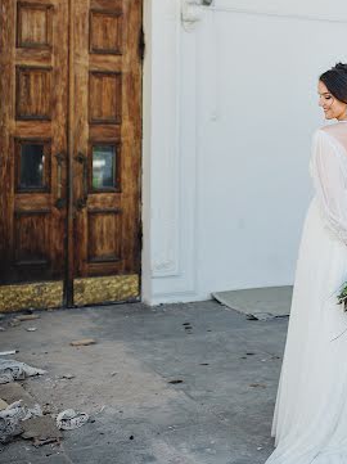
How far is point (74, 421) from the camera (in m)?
4.113
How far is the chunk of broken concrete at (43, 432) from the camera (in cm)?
398.2
